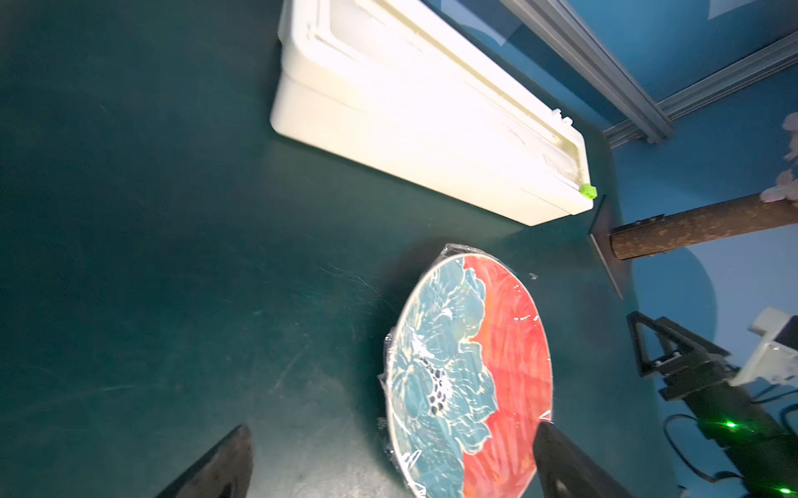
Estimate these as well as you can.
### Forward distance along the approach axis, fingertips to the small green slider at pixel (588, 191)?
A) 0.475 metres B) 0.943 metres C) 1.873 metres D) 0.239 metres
D

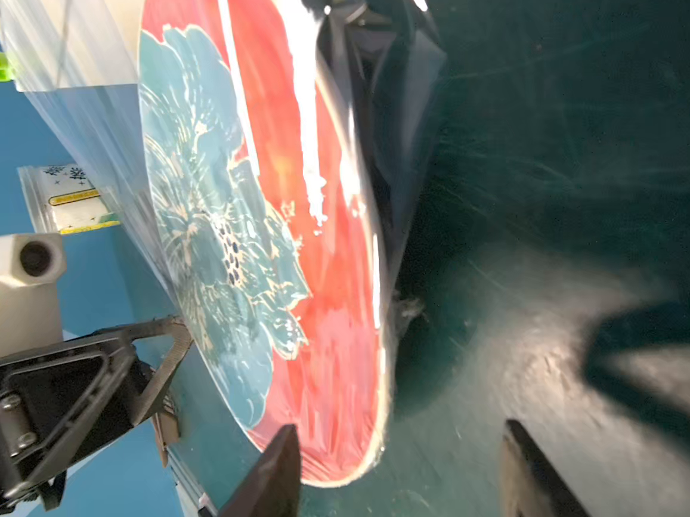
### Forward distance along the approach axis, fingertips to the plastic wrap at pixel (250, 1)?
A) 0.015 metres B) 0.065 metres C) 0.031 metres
B

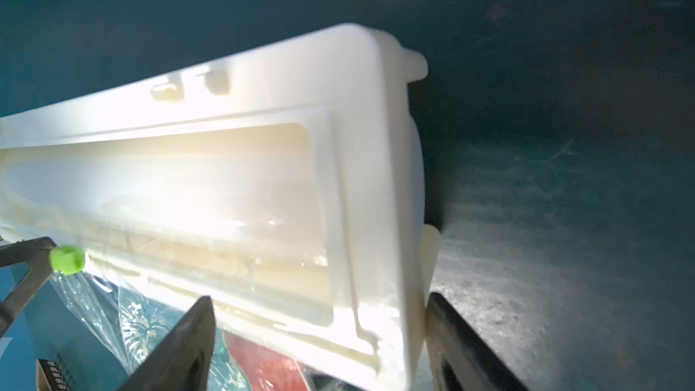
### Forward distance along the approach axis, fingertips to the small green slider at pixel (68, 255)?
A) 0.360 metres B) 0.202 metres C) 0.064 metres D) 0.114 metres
C

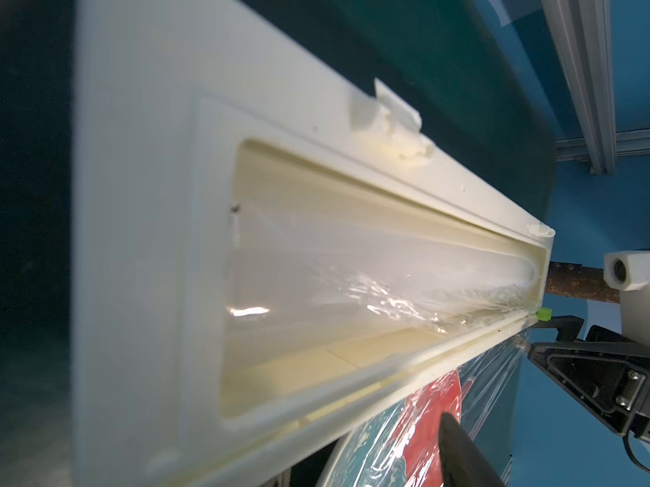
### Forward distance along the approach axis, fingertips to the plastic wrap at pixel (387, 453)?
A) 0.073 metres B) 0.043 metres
A

